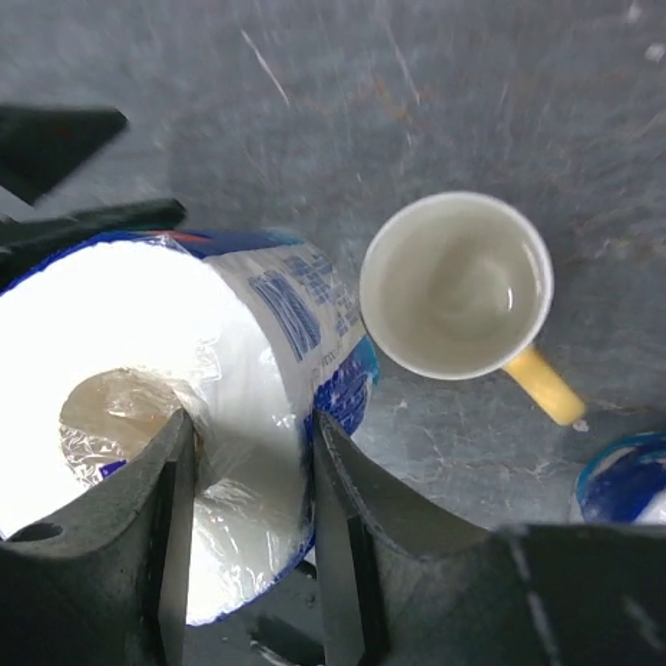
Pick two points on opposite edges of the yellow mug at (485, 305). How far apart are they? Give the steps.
True span ≈ 7.3 cm
Endpoints: (459, 380), (518, 212)
Span in the image = √((518 - 459)² + (380 - 212)²) = 178 px
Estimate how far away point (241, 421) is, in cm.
13.4
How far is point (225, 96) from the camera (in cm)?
40.7
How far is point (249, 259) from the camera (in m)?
0.149
